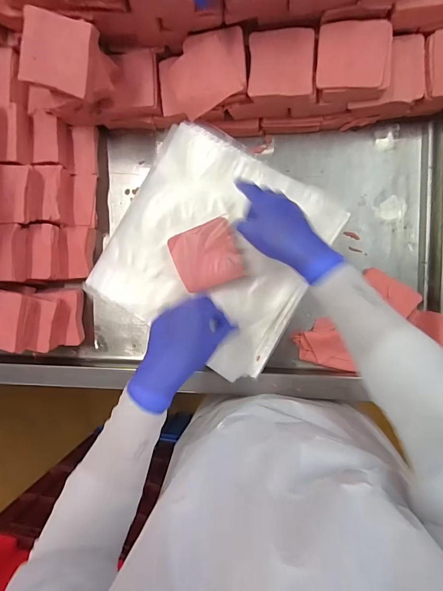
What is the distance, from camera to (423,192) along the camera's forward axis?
1.726 feet

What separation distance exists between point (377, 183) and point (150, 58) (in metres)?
0.41

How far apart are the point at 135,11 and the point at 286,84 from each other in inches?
9.13

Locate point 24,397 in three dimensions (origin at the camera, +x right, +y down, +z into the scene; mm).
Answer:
(-1013, 525, 1741)

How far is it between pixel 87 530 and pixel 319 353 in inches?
15.16

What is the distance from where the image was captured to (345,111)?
515 millimetres

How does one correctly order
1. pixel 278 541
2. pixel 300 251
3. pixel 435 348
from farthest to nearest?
pixel 300 251 > pixel 435 348 > pixel 278 541

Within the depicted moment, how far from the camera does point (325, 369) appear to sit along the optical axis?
549 mm

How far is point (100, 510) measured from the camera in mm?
327

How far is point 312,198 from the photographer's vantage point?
487 millimetres

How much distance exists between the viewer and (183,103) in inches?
19.61

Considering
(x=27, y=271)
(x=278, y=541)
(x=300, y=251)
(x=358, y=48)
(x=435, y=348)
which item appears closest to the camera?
(x=278, y=541)

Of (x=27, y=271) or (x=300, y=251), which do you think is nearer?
(x=300, y=251)

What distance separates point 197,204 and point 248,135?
0.15 m

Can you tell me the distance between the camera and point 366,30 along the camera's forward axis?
1.503ft

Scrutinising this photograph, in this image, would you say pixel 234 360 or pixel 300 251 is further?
pixel 234 360

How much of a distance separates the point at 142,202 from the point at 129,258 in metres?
0.09

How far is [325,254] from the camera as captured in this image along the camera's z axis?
14.86 inches

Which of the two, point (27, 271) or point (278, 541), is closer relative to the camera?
point (278, 541)

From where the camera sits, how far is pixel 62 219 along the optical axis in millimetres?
561

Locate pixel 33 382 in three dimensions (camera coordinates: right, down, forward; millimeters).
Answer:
(-976, 452, 1752)

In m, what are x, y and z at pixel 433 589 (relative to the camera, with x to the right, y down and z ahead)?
(0.102, 0.142, 0.163)

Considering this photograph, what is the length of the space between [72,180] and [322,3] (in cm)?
45.3
